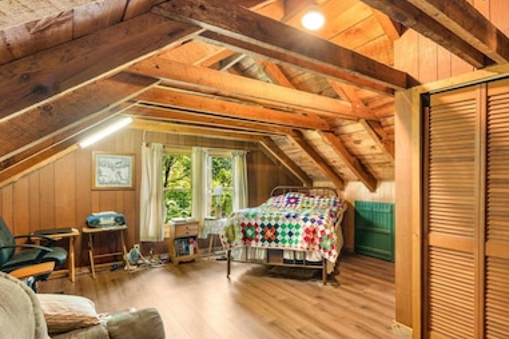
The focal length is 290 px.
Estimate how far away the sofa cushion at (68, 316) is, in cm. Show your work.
Edges: (43, 315), (99, 315)
True size ≈ 30.6 cm
Size in the image = 99 - 43 = 56 px
Depth = focal length * true size / size in the image = 290 * 30.6 / 56 = 158.5 cm
